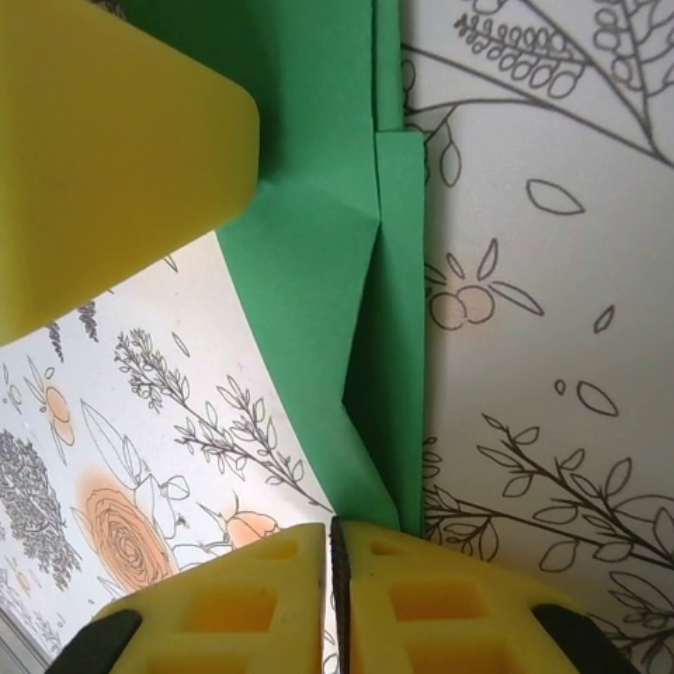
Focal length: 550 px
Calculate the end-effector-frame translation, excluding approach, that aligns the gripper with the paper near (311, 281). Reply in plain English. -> 0.1 inches left and 1.8 inches up in the gripper's own frame.
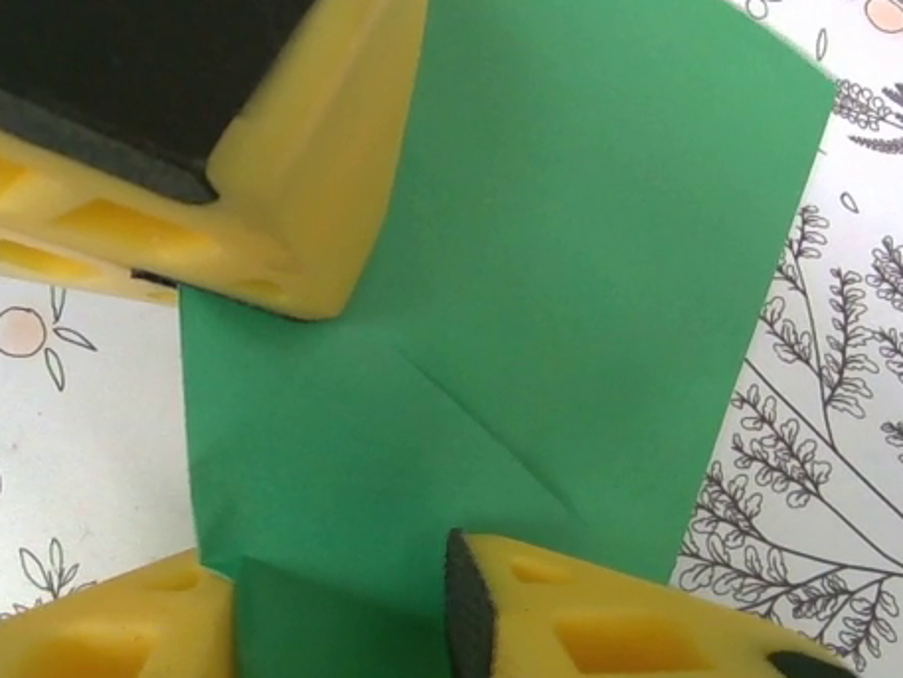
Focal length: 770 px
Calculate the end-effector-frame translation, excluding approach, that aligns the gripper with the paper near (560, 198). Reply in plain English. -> 1.3 inches right and 1.2 inches up in the gripper's own frame.
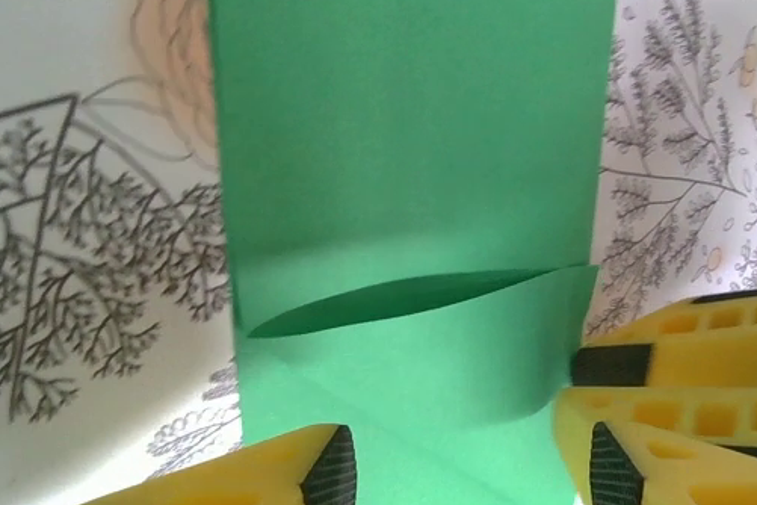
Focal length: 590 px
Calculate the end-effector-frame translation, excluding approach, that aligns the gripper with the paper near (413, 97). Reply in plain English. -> 0.4 inches left and 1.8 inches up in the gripper's own frame.
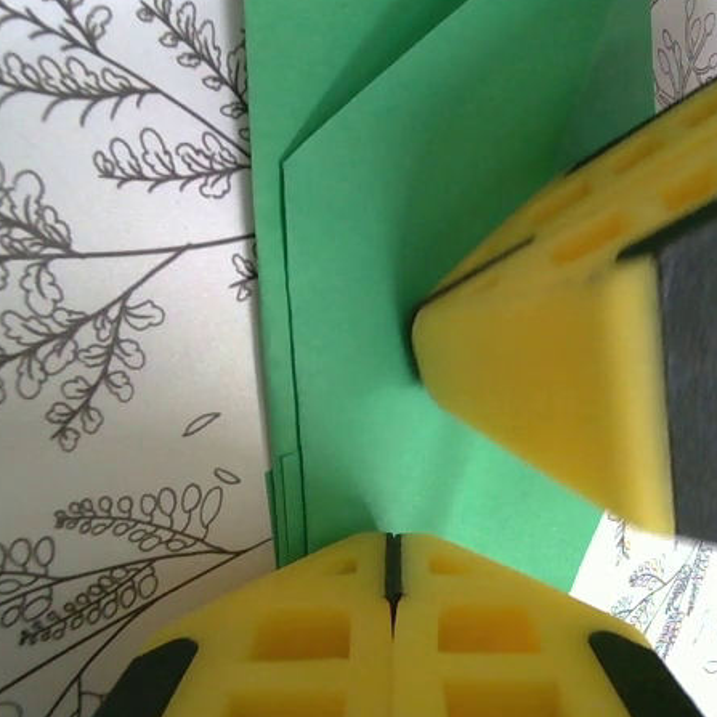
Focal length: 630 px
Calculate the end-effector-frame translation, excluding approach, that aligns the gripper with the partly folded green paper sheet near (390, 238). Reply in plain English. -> 0.0 inches left and 1.8 inches up in the gripper's own frame.
